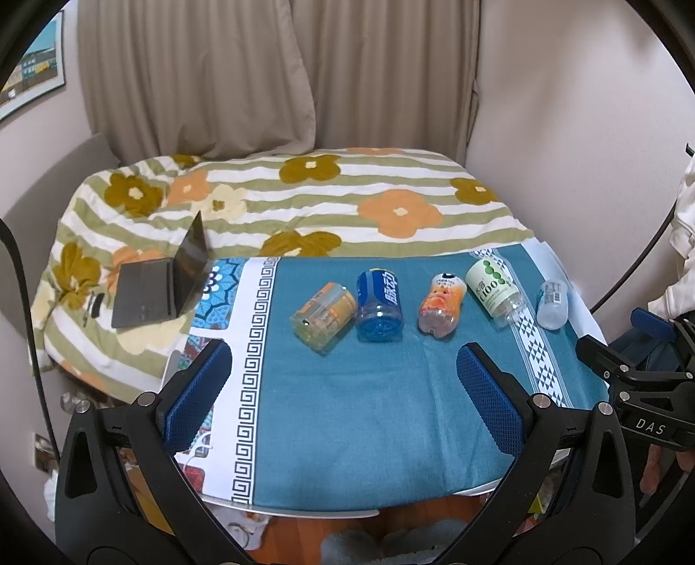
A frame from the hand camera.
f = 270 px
For the white-green cup near x=492, y=292 to get to the yellow-orange cup near x=323, y=315, it must be dragged across the image to the left.
the way the half-open laptop has to move sideways to be horizontally centred in the shot: right.
toward the half-open laptop, the camera-relative depth direction for the orange cup near x=439, y=304: farther
the yellow-orange cup near x=323, y=315 is the destination; in depth from the camera, the half-open laptop goes closer
